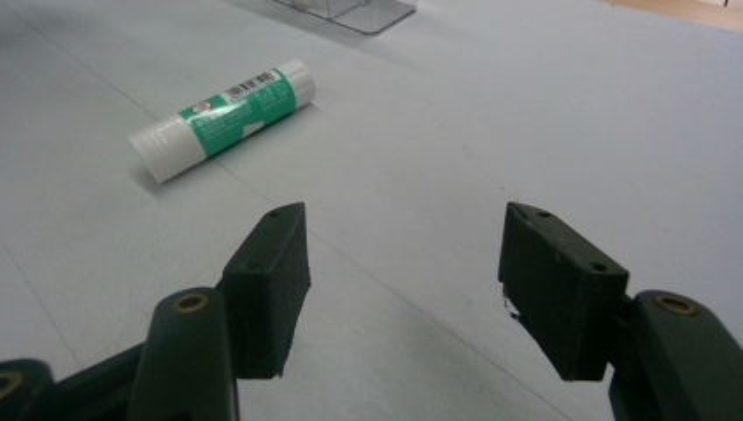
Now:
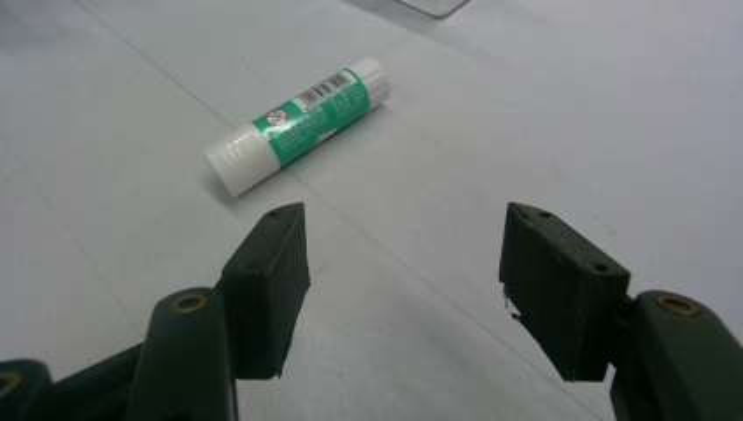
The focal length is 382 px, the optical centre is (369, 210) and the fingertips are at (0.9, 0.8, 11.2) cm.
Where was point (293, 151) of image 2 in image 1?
[218, 140]
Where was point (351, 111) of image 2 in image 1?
[276, 105]
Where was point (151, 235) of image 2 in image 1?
[73, 221]
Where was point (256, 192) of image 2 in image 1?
[182, 179]
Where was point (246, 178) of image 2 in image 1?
[171, 165]
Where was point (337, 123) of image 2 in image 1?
[262, 115]
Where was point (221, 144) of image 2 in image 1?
[146, 132]
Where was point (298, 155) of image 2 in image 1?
[225, 146]
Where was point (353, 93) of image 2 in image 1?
[277, 89]
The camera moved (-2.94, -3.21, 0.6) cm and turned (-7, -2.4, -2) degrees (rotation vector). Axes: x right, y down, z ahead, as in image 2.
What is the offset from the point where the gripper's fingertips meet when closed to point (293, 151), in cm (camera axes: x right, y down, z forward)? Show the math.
Match in image 1: (218, 140)
Lens distortion: small
With the camera's turn undone = (218, 140) rotated by (7, 2.4, 2) degrees = (235, 87)
Disparity in y = 87 − 151 = -64 px
Pixels from centre = 87 − 210 = -123 px
Depth = (focal length × move down − pixels from centre × move ahead) ÷ disparity = (382 × (-3.21) − (-123) × 0.6) ÷ (-64) = (-1226.22 − (-73.8)) ÷ (-64) = -1152.42 ÷ (-64) = 18.0 cm
Right of the camera = (x − centre x) × depth ÷ focal length = (293 − 369) × 18.0 ÷ 382 = -3.6 cm
Down from the camera = (y − centre y) × depth ÷ focal length = (151 − 210) × 18.0 ÷ 382 = -2.8 cm
From the fingertips = (right, down, depth) − fingertips = (-3.6, -2.8, 18.0) − (0.9, 0.8, 11.2) = (-4.5, -3.6, 6.8) cm
Would the fingertips close on that exact spot? no
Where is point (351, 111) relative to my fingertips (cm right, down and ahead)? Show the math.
Match in image 1: (276, 105)
Lens distortion: small
With the camera's turn undone = (276, 105) rotated by (7, 2.4, 2) degrees = (294, 51)
Disparity in y = 51 − 111 = -60 px
Pixels from centre = 51 − 210 = -159 px
Depth = (focal length × move down − pixels from centre × move ahead) ÷ disparity = (382 × (-3.21) − (-159) × 0.6) ÷ (-60) = (-1226.22 − (-95.4)) ÷ (-60) = -1130.82 ÷ (-60) = 18.8 cm
Right of the camera = (x − centre x) × depth ÷ focal length = (351 − 369) × 18.8 ÷ 382 = -0.9 cm
Down from the camera = (y − centre y) × depth ÷ focal length = (111 − 210) × 18.8 ÷ 382 = -4.9 cm
From the fingertips = (right, down, depth) − fingertips = (-0.9, -4.9, 18.8) − (0.9, 0.8, 11.2) = (-1.8, -5.7, 7.6) cm
Would the fingertips close on that exact spot? no
